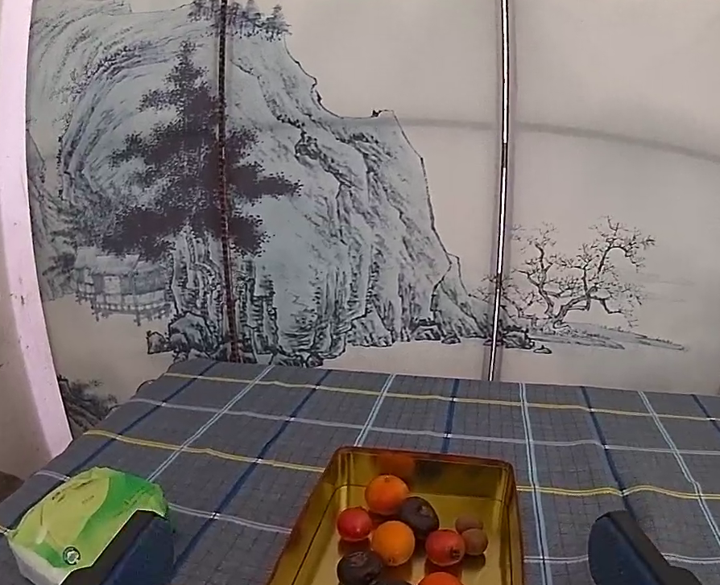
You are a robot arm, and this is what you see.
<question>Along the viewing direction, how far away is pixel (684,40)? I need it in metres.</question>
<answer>0.679</answer>
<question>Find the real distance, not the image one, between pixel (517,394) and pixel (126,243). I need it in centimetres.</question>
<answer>77.5</answer>
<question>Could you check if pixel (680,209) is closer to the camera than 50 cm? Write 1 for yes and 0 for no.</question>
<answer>0</answer>
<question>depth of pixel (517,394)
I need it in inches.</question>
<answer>27.8</answer>
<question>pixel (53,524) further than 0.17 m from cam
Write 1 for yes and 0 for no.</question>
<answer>1</answer>
